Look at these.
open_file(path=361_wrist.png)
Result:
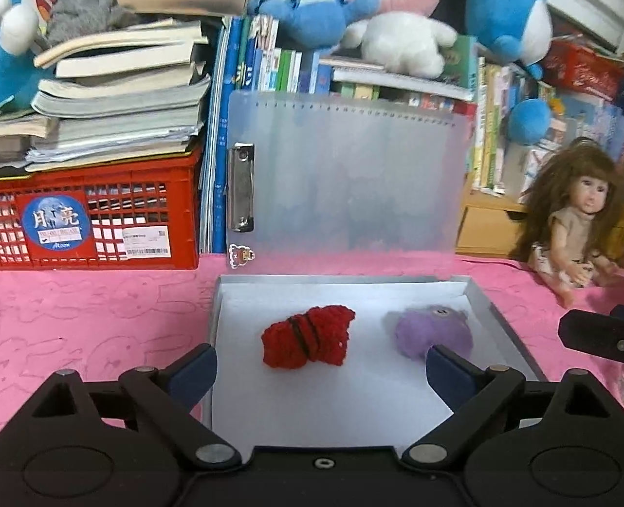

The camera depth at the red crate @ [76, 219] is 37.9 centimetres.
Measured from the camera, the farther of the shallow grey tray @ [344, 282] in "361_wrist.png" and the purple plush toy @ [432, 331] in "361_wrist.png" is the shallow grey tray.
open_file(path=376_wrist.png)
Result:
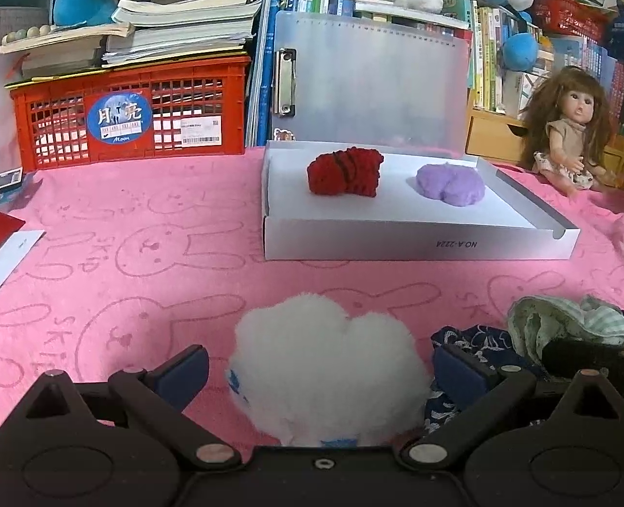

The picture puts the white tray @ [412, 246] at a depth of 27.2 centimetres.
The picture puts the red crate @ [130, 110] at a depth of 45.0 centimetres.
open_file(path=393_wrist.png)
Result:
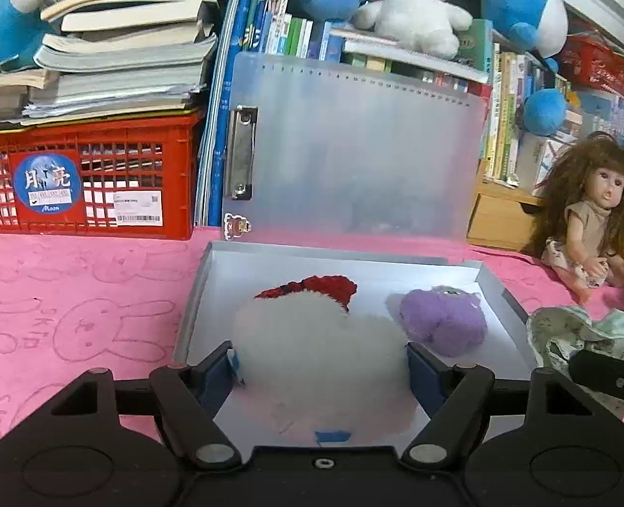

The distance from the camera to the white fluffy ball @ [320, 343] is 13.5 centimetres.
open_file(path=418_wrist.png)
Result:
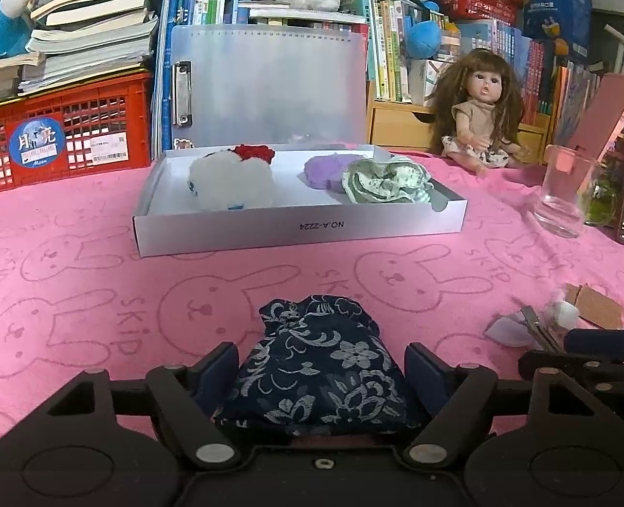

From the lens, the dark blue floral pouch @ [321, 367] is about 13.1 centimetres away.
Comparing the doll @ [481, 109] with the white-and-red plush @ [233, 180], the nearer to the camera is the white-and-red plush.
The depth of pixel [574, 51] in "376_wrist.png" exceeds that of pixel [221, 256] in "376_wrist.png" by 26.2 centimetres.
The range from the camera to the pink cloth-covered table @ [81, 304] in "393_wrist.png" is 27.8 centimetres.
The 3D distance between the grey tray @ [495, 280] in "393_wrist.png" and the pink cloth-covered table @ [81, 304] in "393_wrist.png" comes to 41.5 centimetres.
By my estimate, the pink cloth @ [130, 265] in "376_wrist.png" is 24.9 centimetres from the camera.
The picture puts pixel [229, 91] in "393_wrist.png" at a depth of 35.8 centimetres.
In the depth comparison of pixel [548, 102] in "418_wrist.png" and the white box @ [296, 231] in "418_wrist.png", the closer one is the white box @ [296, 231] in "418_wrist.png".
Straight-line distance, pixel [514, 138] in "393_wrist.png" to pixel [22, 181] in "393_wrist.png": 71.6 centimetres.
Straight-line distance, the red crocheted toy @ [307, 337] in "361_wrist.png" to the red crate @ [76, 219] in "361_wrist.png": 31.8 centimetres.
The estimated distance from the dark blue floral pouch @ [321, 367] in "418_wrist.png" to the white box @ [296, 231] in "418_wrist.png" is 17.4 centimetres.
